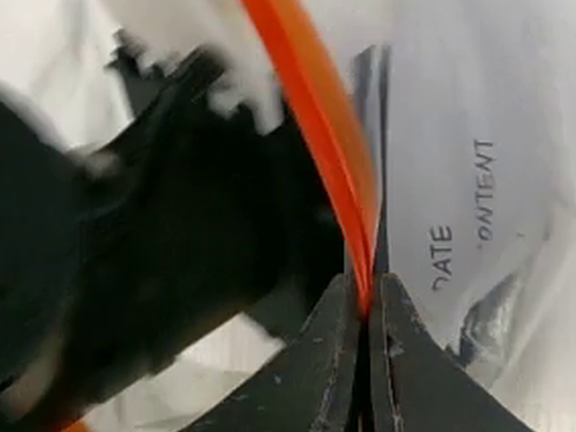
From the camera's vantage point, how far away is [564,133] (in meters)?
0.327

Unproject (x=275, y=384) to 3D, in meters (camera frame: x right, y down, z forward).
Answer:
(-0.001, 0.019, 0.094)

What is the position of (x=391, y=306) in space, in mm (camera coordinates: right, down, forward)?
(16, 14, 123)

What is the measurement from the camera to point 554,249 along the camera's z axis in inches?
12.74

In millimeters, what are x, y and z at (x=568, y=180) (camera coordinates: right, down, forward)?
(118, -15, 324)

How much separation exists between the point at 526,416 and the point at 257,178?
0.617 feet

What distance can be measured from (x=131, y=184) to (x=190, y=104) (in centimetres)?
2.6

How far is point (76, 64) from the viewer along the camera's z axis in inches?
16.59

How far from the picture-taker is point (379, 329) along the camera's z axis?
0.371ft

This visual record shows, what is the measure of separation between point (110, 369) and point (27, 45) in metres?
0.308

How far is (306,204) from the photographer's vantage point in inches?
7.61

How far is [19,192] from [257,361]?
10.52 inches

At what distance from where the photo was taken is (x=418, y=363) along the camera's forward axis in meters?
0.099

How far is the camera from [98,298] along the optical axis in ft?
0.509

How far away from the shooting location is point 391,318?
11.7cm

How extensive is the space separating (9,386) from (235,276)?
0.086 m

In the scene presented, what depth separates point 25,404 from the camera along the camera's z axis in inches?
4.97
